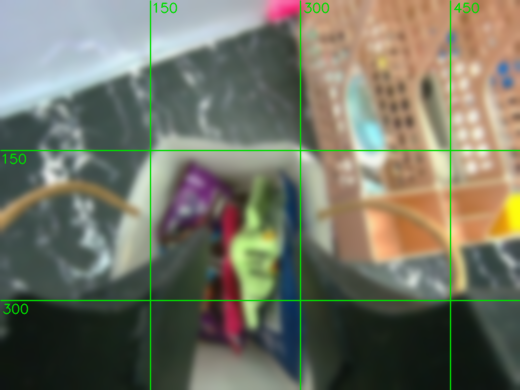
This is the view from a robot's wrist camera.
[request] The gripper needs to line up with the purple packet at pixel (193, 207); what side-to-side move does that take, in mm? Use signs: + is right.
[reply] -42
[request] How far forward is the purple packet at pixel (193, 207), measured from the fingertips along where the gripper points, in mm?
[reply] 62
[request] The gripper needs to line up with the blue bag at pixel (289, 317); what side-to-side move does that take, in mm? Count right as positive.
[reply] 24
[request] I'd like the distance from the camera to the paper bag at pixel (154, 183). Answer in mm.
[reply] 192
